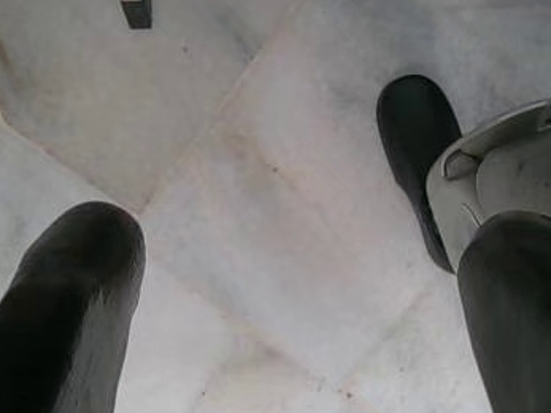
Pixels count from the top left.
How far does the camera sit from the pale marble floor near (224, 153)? ~61.0 centimetres.
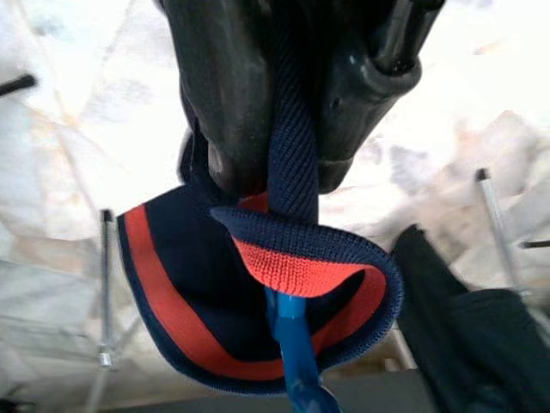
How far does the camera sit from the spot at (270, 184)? ~6.5 centimetres.
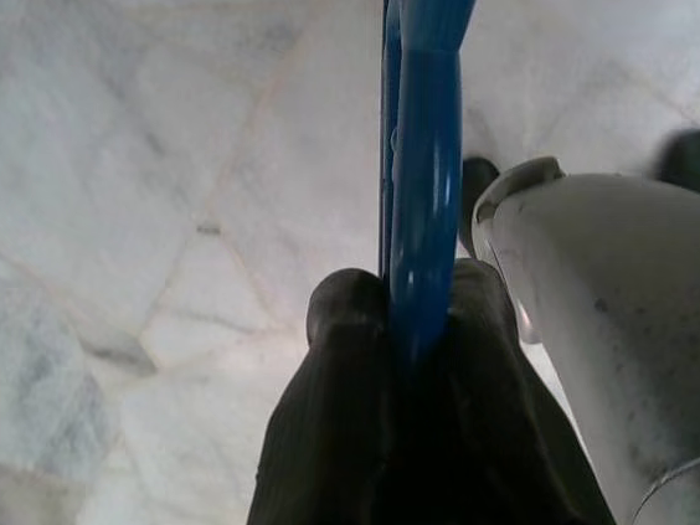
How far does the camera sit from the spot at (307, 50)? ~58.3 centimetres.
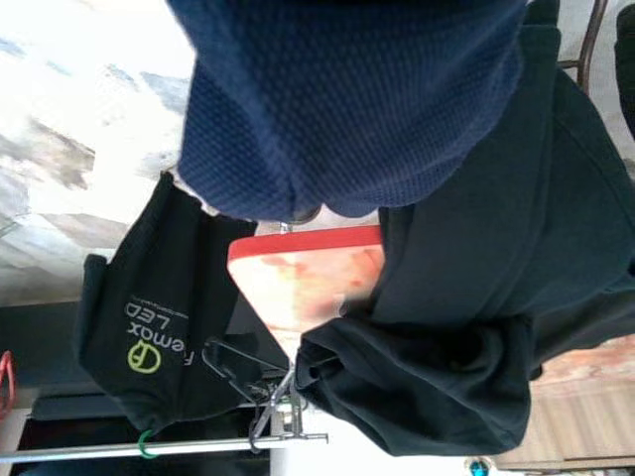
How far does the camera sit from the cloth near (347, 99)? ~7.6 centimetres.
